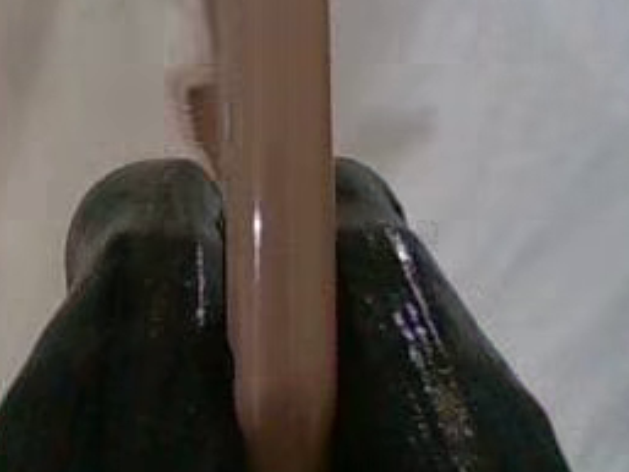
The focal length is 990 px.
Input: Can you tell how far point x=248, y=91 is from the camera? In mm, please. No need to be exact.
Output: ~63 mm
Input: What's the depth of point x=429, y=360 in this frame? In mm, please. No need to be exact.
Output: ~65 mm
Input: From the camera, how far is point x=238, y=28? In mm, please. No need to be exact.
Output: ~62 mm
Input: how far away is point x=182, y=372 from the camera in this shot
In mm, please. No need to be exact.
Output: ~62 mm
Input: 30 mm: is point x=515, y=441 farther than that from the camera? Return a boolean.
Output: true
